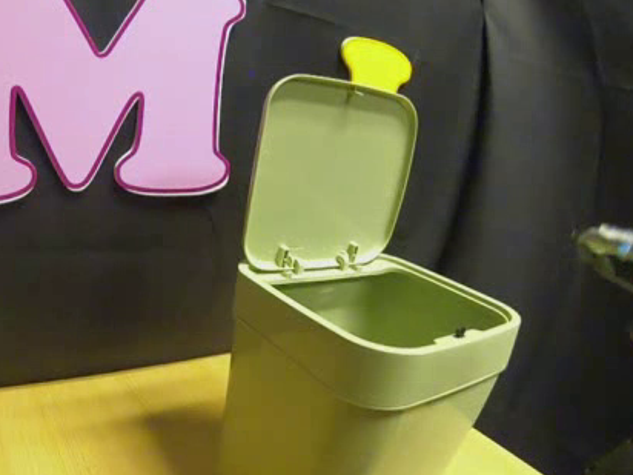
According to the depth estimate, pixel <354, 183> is 480mm from the camera.
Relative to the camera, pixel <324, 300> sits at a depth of 510mm.
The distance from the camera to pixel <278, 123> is 409mm.
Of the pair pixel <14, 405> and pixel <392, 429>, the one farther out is pixel <14, 405>.
